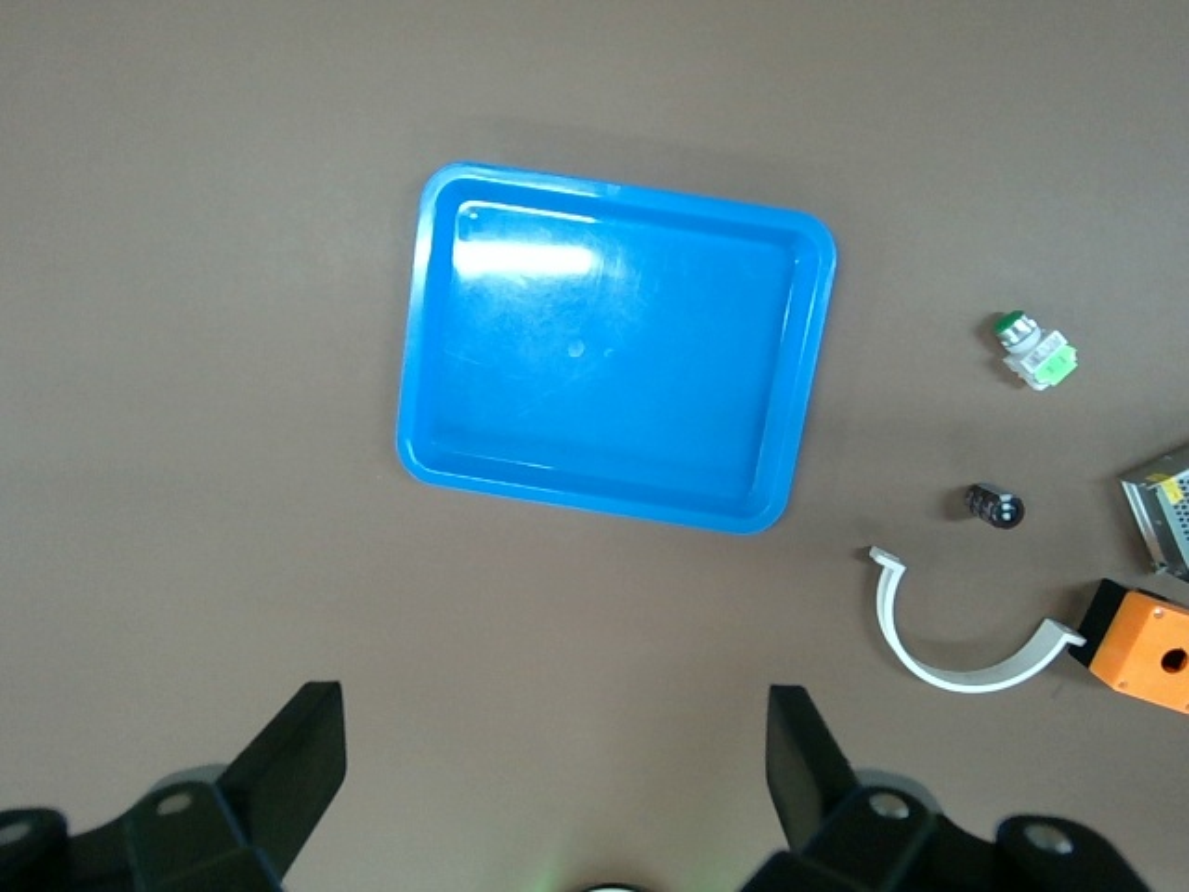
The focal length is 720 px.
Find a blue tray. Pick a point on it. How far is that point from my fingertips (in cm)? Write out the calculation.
Where the fingertips would meet: pixel (555, 726), depth ≈ 16.4 cm
Blue tray: pixel (614, 342), depth ≈ 61.1 cm
Ahead = object depth - fingertip depth = 61.1 - 16.4 = 44.7 cm
Right of the fingertips ≈ 2.2 cm
Down from the fingertips ≈ -15.6 cm
Distance = sqrt(ahead^2 + right^2 + down^2) = sqrt(44.7^2 + 2.2^2 + (-15.6)^2) = 47.4 cm
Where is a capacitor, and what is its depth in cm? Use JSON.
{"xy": [989, 502], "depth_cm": 58.3}
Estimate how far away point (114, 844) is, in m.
0.10
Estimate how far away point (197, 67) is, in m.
0.59
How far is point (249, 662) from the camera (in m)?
0.69
